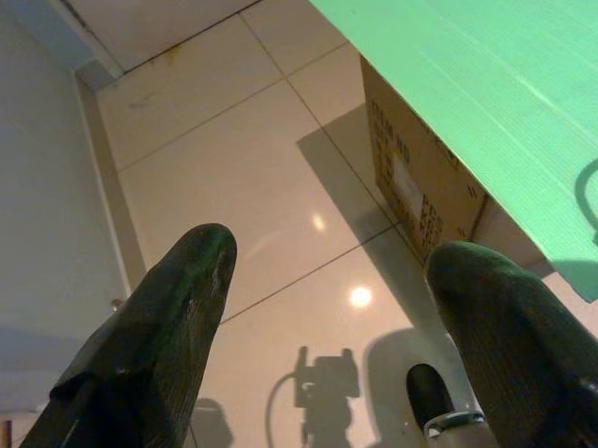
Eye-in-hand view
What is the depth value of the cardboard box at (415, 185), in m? 0.567 meters.
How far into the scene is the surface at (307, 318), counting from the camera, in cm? 75.5 centimeters.
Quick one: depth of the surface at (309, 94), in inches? 37.9 inches.
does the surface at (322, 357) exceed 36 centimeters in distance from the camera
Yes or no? Yes.
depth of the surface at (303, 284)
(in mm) 785 millimeters.
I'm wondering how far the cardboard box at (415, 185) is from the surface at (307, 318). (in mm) 347 millimeters.
